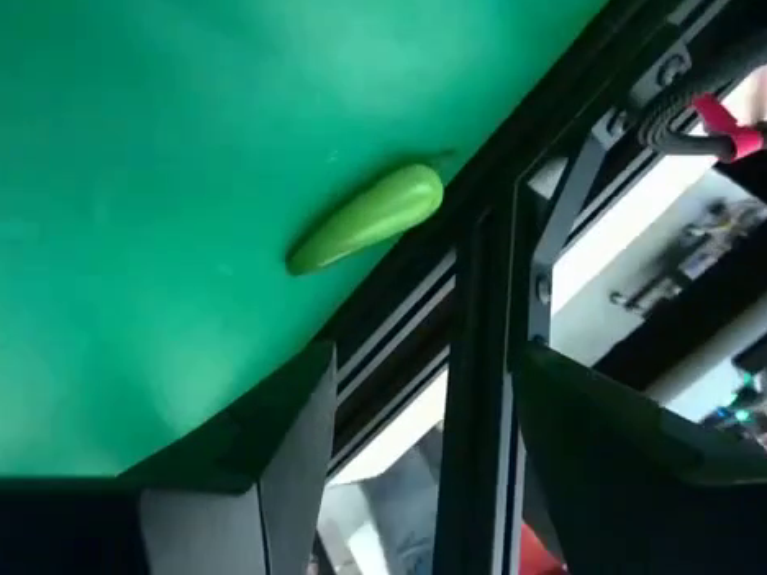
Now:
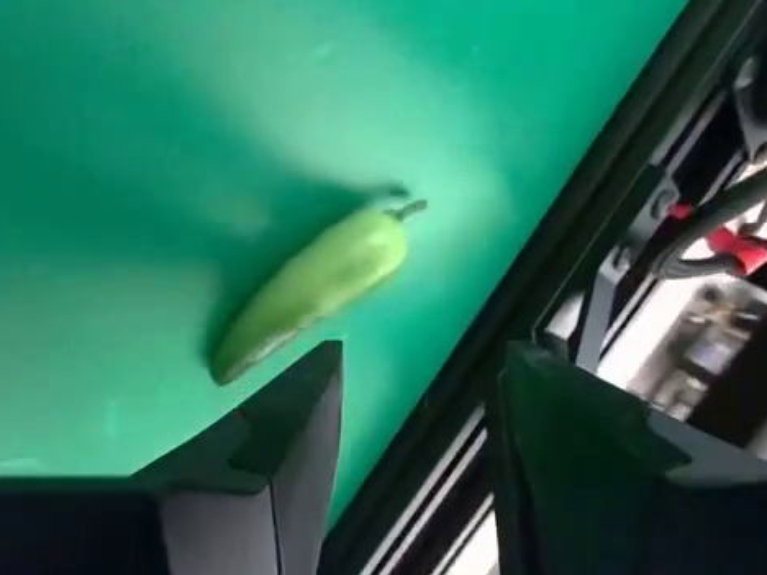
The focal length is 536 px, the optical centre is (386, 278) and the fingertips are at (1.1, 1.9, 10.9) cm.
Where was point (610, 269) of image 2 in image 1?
[603, 131]
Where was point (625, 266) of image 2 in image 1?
[619, 130]
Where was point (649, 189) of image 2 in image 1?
[661, 50]
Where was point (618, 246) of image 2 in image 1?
[615, 108]
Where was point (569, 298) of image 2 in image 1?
[551, 162]
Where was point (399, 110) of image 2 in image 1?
out of view
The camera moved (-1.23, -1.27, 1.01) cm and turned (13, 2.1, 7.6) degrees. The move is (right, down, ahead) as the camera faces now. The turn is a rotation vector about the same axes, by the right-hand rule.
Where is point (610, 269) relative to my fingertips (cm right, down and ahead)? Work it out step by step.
Same point in image 1: (603, 131)
Lens distortion: small
Without the rotation = (603, 131) rotated by (-13, -2.1, -7.6) degrees = (560, 233)
Disparity in x = 560 − 610 = -50 px
Pixels from centre = 560 − 386 = 174 px
Depth = (focal length × move right − pixels from centre × move ahead) ÷ disparity = (536 × (-1.23) − 174 × 1.01) ÷ (-50) = (-659.28 − 175.74) ÷ (-50) = -835.02 ÷ (-50) = 16.7 cm
Right of the camera = (x − centre x) × depth ÷ focal length = (610 − 386) × 16.7 ÷ 536 = 7.0 cm
Down from the camera = (y − centre y) × depth ÷ focal length = (269 − 278) × 16.7 ÷ 536 = -0.3 cm
From the fingertips = (right, down, depth) − fingertips = (7.0, -0.3, 16.7) − (1.1, 1.9, 10.9) = (5.9, -2.2, 5.8) cm
Between the fingers? no
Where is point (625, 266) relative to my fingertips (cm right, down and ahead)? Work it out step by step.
Same point in image 1: (619, 130)
Lens distortion: small
Without the rotation = (619, 130) rotated by (-13, -2.1, -7.6) degrees = (575, 230)
Disparity in x = 575 − 625 = -50 px
Pixels from centre = 575 − 386 = 189 px
Depth = (focal length × move right − pixels from centre × move ahead) ÷ disparity = (536 × (-1.23) − 189 × 1.01) ÷ (-50) = (-659.28 − 190.89) ÷ (-50) = -850.17 ÷ (-50) = 17.0 cm
Right of the camera = (x − centre x) × depth ÷ focal length = (625 − 386) × 17.0 ÷ 536 = 7.6 cm
Down from the camera = (y − centre y) × depth ÷ focal length = (266 − 278) × 17.0 ÷ 536 = -0.4 cm
From the fingertips = (right, down, depth) − fingertips = (7.6, -0.4, 17.0) − (1.1, 1.9, 10.9) = (6.5, -2.3, 6.1) cm
Between the fingers? no
